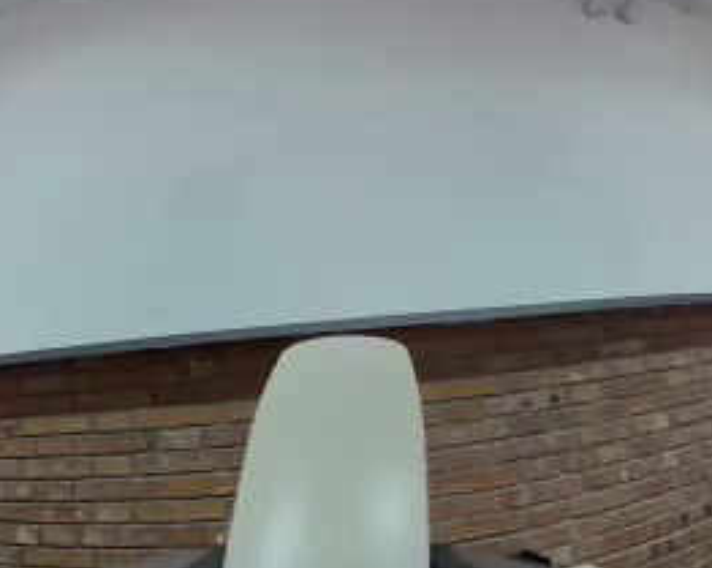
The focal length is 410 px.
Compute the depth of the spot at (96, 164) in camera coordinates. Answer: ~108.8 cm
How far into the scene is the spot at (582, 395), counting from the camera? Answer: ~105.4 cm
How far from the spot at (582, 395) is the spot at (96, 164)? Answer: ~155.9 cm
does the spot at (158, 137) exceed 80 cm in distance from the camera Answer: Yes
